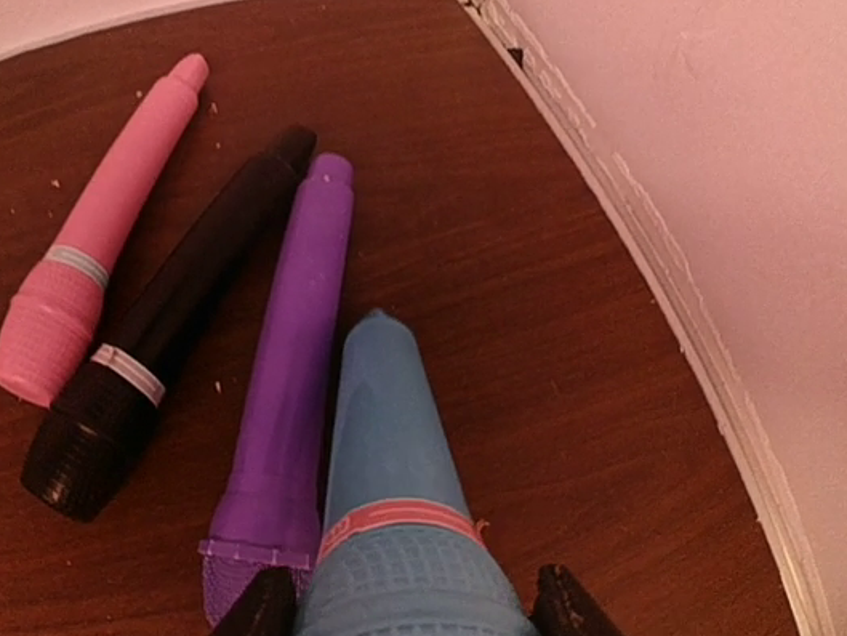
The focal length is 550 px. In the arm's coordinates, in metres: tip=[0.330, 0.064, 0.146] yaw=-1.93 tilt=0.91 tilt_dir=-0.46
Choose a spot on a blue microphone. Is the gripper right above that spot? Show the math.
Blue microphone: at (396, 566)
Going straight down, the gripper lands at: (415, 595)
Error right in the image: about -0.005 m
Error up in the image: about 0.005 m
Image right, in the arm's axes = (cos(yaw), sin(yaw)) = (cos(-1.93), sin(-1.93)) = (-0.352, -0.936)
Image up, in the arm's axes = (-sin(yaw), cos(yaw)) = (0.936, -0.352)
Move = error right * image right + error up * image up = -0.005 * (-0.352, -0.936) + 0.005 * (0.936, -0.352) = (0.006, 0.003) m
New position = tip + move = (0.330, 0.064) + (0.006, 0.003) = (0.336, 0.067) m
Length of the move = sqrt(0.006^2 + 0.003^2) = 0.007 m
Lined up (within 0.02 m)? 0.007 < 0.02, so yes
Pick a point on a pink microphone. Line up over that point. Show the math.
Pink microphone: at (103, 229)
Going straight down, the gripper lands at: (415, 595)
Error right in the image: about -0.139 m
Error up in the image: about 0.150 m
Image right, in the arm's axes = (cos(yaw), sin(yaw)) = (cos(-1.93), sin(-1.93)) = (-0.352, -0.936)
Image up, in the arm's axes = (-sin(yaw), cos(yaw)) = (0.936, -0.352)
Move = error right * image right + error up * image up = -0.139 * (-0.352, -0.936) + 0.150 * (0.936, -0.352) = (0.189, 0.077) m
New position = tip + move = (0.330, 0.064) + (0.189, 0.077) = (0.519, 0.141) m
Length of the move = sqrt(0.189^2 + 0.077^2) = 0.204 m
Lined up to begin with (within 0.02 m)? 0.204 >= 0.02, so no
